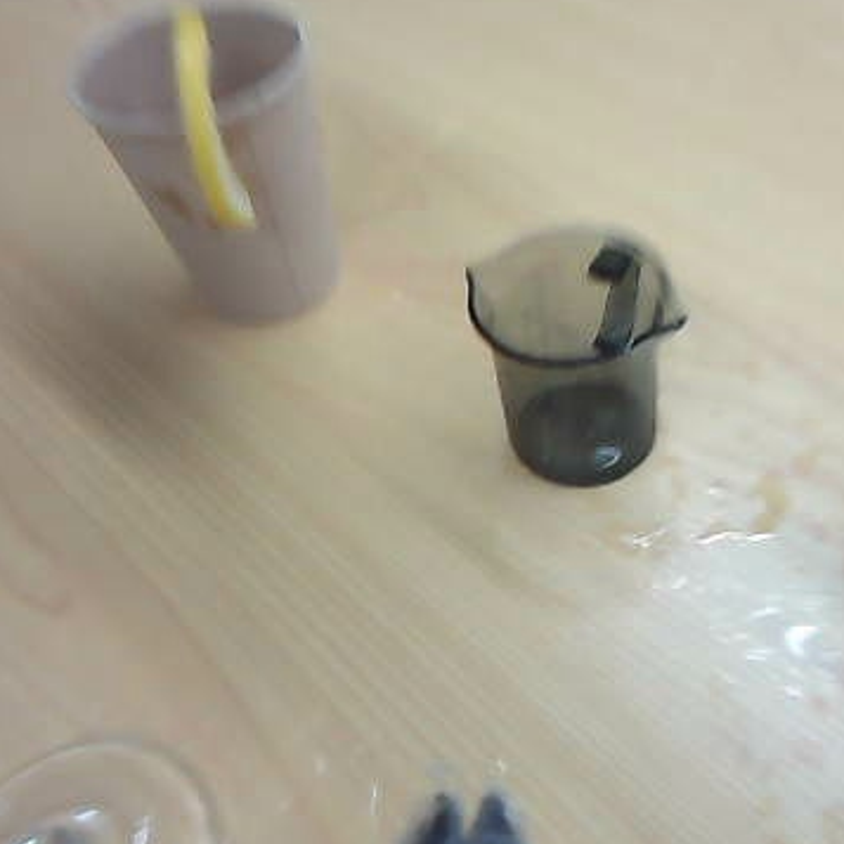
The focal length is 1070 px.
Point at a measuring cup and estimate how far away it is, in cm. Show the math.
Location: (570, 306)
Endpoints: (500, 380), (683, 322)
Size in pixels = √((683 - 500)² + (380 - 322)²) = 192 px
Real size ≈ 5.7 cm
Depth = focal length × real size / size in pixels = 1070 × 5.7 / 192 = 31.8 cm
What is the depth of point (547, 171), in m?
0.435
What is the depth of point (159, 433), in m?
0.361
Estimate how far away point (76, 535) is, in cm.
33.8
